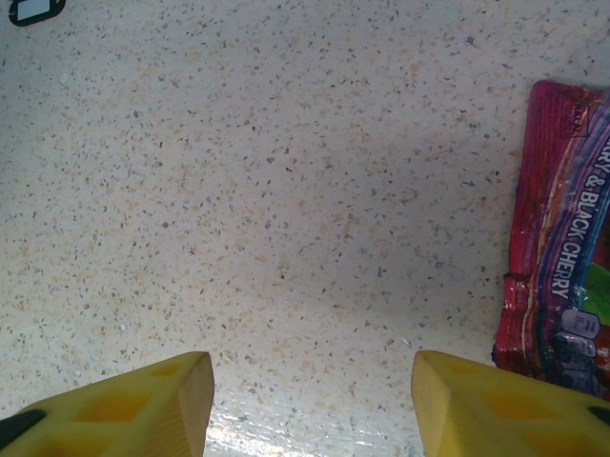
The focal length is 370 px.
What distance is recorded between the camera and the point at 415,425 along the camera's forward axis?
0.158m

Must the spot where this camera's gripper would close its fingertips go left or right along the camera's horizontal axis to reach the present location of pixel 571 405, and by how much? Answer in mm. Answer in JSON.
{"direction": "right", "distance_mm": 44}

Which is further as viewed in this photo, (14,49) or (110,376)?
(14,49)

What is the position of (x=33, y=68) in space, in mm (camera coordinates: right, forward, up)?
(-193, 261, 116)

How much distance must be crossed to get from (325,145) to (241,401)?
0.133m

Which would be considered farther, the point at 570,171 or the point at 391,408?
the point at 391,408

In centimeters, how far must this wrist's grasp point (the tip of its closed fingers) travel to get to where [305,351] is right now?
8.6

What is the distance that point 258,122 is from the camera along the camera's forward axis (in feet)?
0.657

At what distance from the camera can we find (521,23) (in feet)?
0.545

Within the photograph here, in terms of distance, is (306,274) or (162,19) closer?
(306,274)

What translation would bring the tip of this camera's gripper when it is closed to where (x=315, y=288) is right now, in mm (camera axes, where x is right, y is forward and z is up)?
(3, 86, 8)

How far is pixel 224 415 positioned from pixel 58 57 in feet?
0.848

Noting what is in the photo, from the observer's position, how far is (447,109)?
171 millimetres

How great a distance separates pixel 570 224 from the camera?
0.133 metres

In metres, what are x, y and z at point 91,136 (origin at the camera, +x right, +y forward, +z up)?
(-0.137, 0.236, 0.061)

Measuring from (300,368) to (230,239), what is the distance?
0.074 m

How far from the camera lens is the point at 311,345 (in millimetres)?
176

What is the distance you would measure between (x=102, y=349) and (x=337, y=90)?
19.4 centimetres

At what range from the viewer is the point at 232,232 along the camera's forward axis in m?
0.196

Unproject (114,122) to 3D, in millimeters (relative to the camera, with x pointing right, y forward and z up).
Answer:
(-120, 231, 69)

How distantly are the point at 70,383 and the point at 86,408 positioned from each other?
0.612 ft

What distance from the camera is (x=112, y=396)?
71 mm

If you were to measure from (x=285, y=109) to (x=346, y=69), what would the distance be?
37mm

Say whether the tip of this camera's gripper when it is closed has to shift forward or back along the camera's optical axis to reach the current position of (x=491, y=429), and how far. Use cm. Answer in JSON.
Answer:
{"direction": "back", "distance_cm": 3.5}

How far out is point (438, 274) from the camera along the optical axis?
163 mm

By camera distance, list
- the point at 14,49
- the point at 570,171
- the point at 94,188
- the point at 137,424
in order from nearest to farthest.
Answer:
the point at 137,424 < the point at 570,171 < the point at 94,188 < the point at 14,49

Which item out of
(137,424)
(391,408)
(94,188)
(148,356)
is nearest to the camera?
(137,424)
